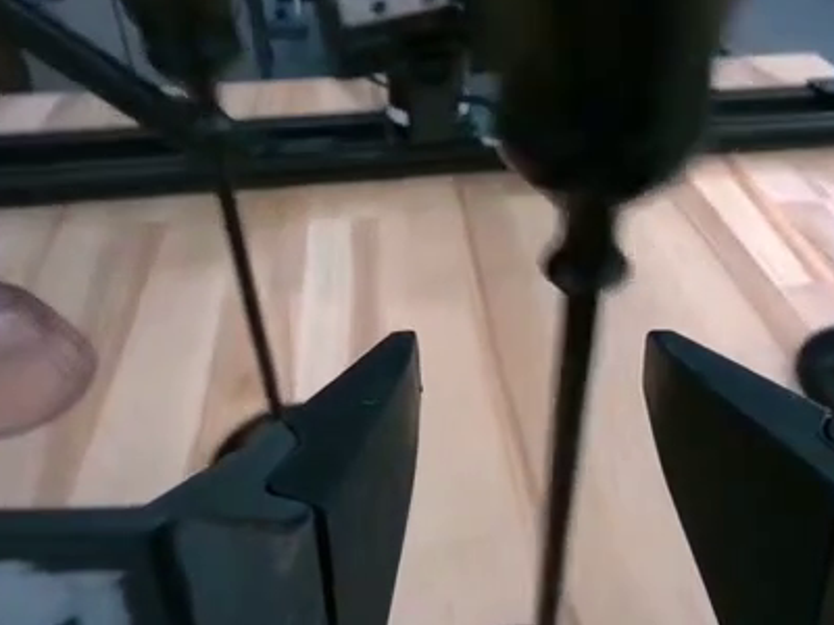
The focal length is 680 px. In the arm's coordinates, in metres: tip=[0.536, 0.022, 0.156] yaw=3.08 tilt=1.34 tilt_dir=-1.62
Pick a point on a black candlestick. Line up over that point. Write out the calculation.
Black candlestick: at (580, 130)
Going straight down, the gripper lands at: (545, 548)
Error right in the image ≈ 0.002 m
Error up in the image ≈ -0.017 m, after correcting for the viewing angle (in raw pixels, the point is above the landing spot)
Image right, in the arm's axes = (cos(yaw), sin(yaw)) = (cos(3.08), sin(3.08)) = (-0.998, 0.062)
Image up, in the arm's axes = (-sin(yaw), cos(yaw)) = (-0.062, -0.998)
Move = error right × image right + error up × image up = 0.002 × (-0.998, 0.062) + (-0.017) × (-0.062, -0.998) = (-0.001, 0.017) m
Target = tip + move = (0.536, 0.022) + (-0.001, 0.017) = (0.535, 0.039) m
Length of the move = √((-0.001)² + 0.017²) = 0.017 m
Lined up before moving (within 0.02 m)? 0.017 < 0.02, so yes
